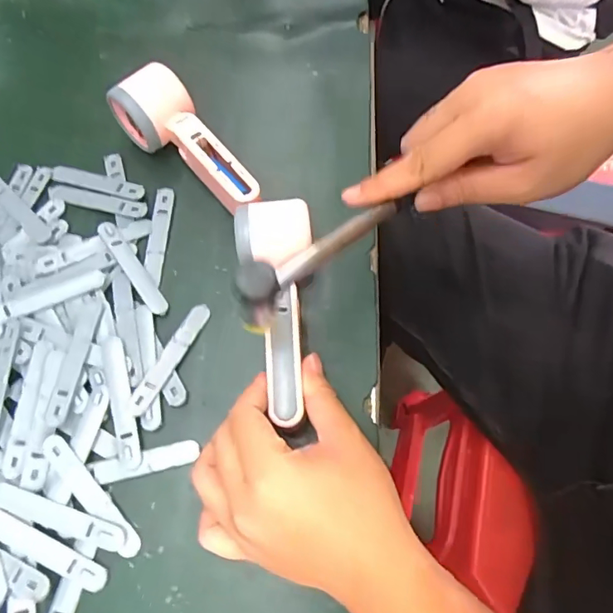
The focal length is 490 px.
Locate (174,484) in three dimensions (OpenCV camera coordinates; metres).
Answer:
(-0.090, 0.121, 0.333)

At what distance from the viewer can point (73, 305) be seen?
14.71 inches

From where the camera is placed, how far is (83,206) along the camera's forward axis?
42.0 centimetres

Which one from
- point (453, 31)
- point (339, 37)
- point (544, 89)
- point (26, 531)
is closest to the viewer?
point (544, 89)

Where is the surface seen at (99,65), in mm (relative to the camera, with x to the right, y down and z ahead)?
(-208, -241, 493)

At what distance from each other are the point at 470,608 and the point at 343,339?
0.185m

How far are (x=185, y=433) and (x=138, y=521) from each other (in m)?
0.062

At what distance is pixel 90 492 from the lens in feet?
1.069

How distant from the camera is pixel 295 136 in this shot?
0.463 meters

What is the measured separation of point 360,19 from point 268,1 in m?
0.098

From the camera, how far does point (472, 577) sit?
49.8 centimetres

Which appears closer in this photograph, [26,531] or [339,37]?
[26,531]

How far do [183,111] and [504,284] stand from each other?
0.332 m

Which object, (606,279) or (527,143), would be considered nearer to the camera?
(527,143)

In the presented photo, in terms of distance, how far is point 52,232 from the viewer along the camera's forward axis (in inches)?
16.07

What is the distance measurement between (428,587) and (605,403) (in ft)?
0.808

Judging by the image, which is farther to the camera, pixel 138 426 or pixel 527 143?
pixel 138 426

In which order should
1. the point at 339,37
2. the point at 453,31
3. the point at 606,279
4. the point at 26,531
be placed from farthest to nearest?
the point at 453,31, the point at 339,37, the point at 606,279, the point at 26,531

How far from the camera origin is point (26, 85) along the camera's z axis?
48.0 centimetres

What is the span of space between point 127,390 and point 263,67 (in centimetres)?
33.0

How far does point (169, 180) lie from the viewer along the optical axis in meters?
0.426

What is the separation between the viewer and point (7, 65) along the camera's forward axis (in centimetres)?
48.6

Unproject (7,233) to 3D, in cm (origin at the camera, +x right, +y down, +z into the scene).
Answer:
(-24.9, -6.1, 41.0)
